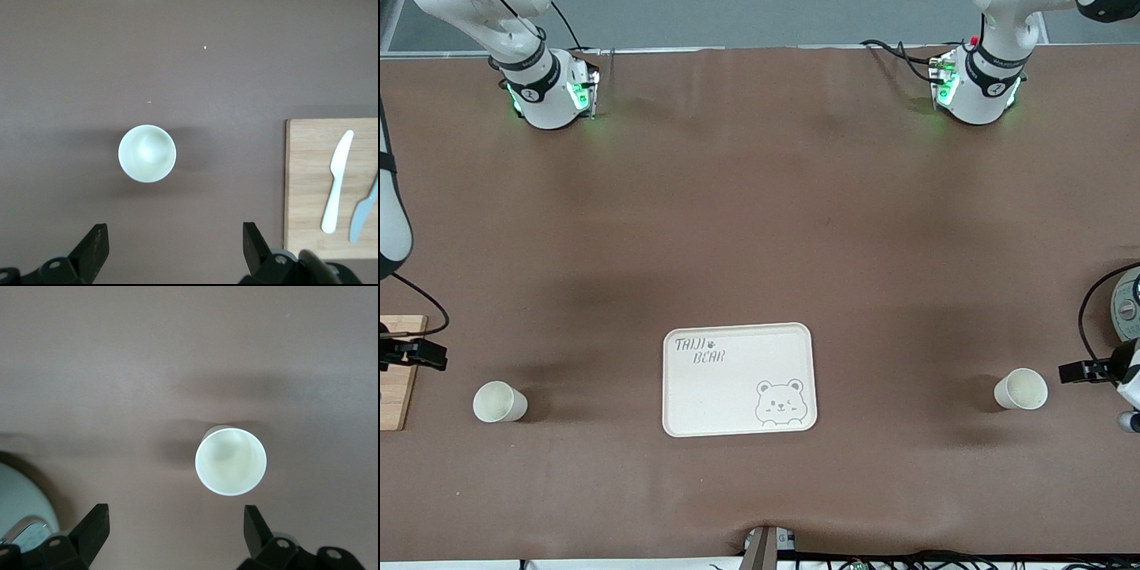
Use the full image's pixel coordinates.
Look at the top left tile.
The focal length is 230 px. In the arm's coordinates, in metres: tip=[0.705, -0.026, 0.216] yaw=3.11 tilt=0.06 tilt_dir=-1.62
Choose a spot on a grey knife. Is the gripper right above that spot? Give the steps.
Grey knife: pixel (363, 210)
Going straight down, the gripper lands at: (182, 171)
Offset right in the image ≈ 0.299 m
Offset up in the image ≈ -0.068 m
Image right, in the arm's axes = (cos(yaw), sin(yaw)) = (cos(3.11), sin(3.11)) = (-1.000, 0.032)
Image up, in the arm's axes = (-sin(yaw), cos(yaw)) = (-0.032, -1.000)
Move = offset right × image right + offset up × image up = 0.299 × (-1.000, 0.032) + (-0.068) × (-0.032, -1.000) = (-0.297, 0.078) m
New position = tip + move = (0.705, -0.026) + (-0.297, 0.078) = (0.408, 0.052) m
Distance to move = √((-0.297)² + 0.078²) = 0.307 m
Lined up (within 0.02 m)? 0.307 ≥ 0.02, so no
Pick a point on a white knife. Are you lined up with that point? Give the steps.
White knife: pixel (337, 180)
Going straight down, the gripper lands at: (182, 171)
Offset right in the image ≈ 0.253 m
Offset up in the image ≈ -0.017 m
Image right, in the arm's axes = (cos(yaw), sin(yaw)) = (cos(3.11), sin(3.11)) = (-1.000, 0.032)
Image up, in the arm's axes = (-sin(yaw), cos(yaw)) = (-0.032, -1.000)
Move = offset right × image right + offset up × image up = 0.253 × (-1.000, 0.032) + (-0.017) × (-0.032, -1.000) = (-0.252, 0.025) m
New position = tip + move = (0.705, -0.026) + (-0.252, 0.025) = (0.453, -0.001) m
Distance to move = √((-0.252)² + 0.025²) = 0.253 m
Lined up (within 0.02 m)? 0.253 ≥ 0.02, so no
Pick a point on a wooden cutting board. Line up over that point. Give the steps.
Wooden cutting board: pixel (307, 176)
Going straight down, the gripper lands at: (182, 171)
Offset right in the image ≈ 0.203 m
Offset up in the image ≈ -0.011 m
Image right, in the arm's axes = (cos(yaw), sin(yaw)) = (cos(3.11), sin(3.11)) = (-1.000, 0.032)
Image up, in the arm's axes = (-sin(yaw), cos(yaw)) = (-0.032, -1.000)
Move = offset right × image right + offset up × image up = 0.203 × (-1.000, 0.032) + (-0.011) × (-0.032, -1.000) = (-0.203, 0.017) m
New position = tip + move = (0.705, -0.026) + (-0.203, 0.017) = (0.502, -0.009) m
Distance to move = √((-0.203)² + 0.017²) = 0.204 m
Lined up to begin with (within 0.02 m)? 0.204 ≥ 0.02, so no
